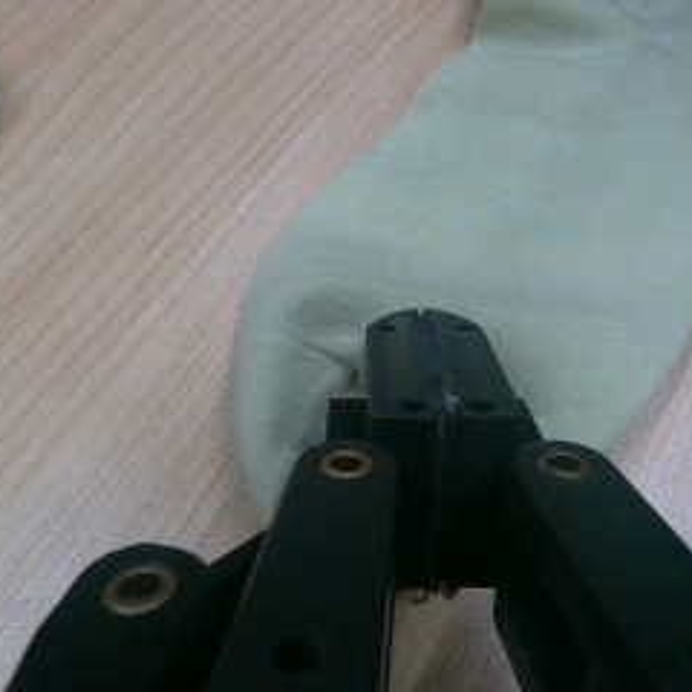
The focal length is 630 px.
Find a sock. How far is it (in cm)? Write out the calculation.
Location: (583, 185)
Edge pixels: (386, 135), (679, 354)
Size in pixels = √((679 - 386)² + (354 - 135)²) = 366 px
Real size ≈ 8.0 cm
Depth = focal length · real size / size in pixels = 630 · 8.0 / 366 = 13.8 cm
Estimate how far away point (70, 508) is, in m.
0.107
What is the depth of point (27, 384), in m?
0.119
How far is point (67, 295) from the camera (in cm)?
12.9
